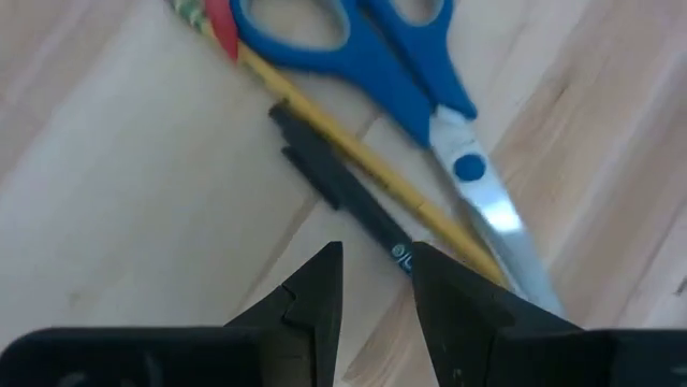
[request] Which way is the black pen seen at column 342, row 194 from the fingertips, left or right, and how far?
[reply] left by 0.011 m
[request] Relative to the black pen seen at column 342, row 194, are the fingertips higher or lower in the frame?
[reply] lower
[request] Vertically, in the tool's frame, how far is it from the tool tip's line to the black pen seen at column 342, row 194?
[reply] up by 0.013 m
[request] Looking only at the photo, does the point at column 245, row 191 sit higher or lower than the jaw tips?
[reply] higher
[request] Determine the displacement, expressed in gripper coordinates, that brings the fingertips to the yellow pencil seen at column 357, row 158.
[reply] left by 0.006 m, then up by 0.024 m, then forward by 0.027 m
